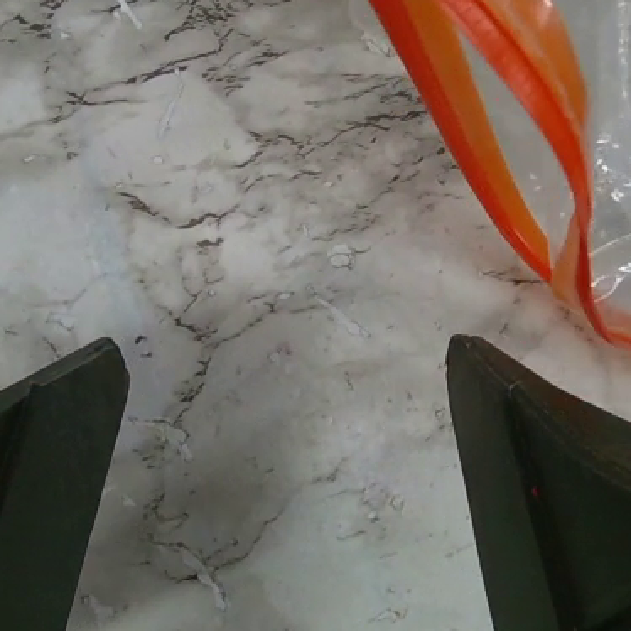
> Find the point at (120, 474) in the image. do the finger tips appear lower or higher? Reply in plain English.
In the image, the finger tips appear higher than the point at (120, 474).
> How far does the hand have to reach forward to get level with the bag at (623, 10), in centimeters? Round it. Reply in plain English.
15 centimetres forward.
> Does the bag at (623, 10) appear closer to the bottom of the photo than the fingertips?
No.
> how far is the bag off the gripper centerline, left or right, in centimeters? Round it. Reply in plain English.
Around 12 centimetres right.
